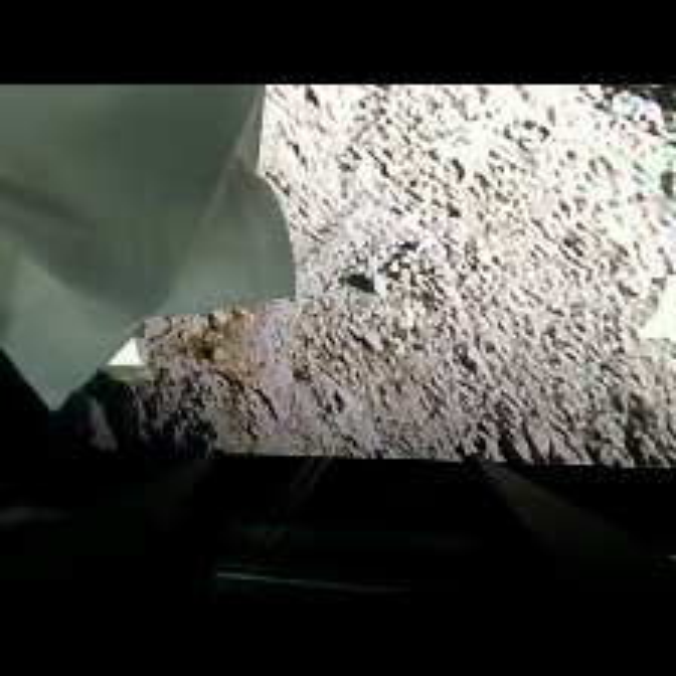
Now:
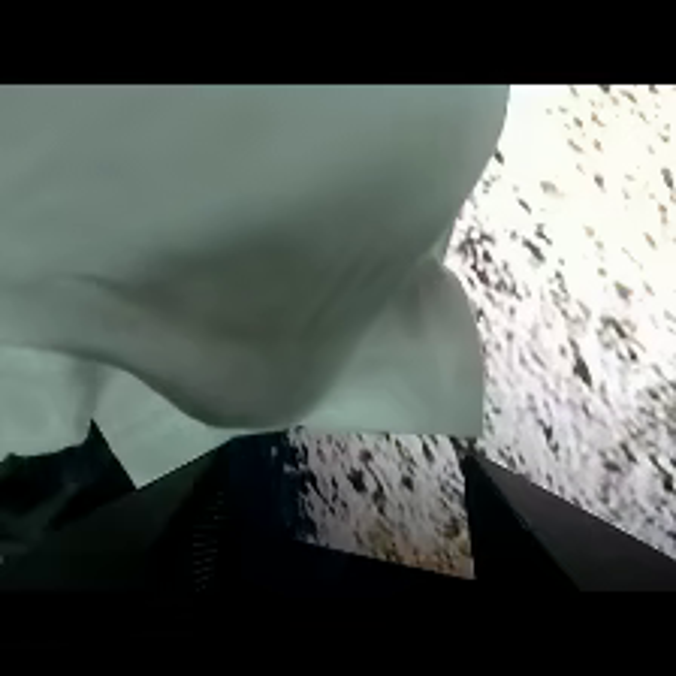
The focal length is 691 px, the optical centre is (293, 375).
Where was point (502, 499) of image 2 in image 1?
on the gripper
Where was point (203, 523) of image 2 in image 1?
on the gripper
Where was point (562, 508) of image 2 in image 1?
on the gripper
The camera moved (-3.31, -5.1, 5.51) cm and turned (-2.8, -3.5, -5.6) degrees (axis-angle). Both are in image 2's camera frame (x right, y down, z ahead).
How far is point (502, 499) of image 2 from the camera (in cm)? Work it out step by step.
Match in image 1: it moves with the camera, so can't triangulate
Depth: about 15.2 cm
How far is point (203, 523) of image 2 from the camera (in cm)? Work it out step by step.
Match in image 1: it moves with the camera, so can't triangulate
Depth: about 16.0 cm
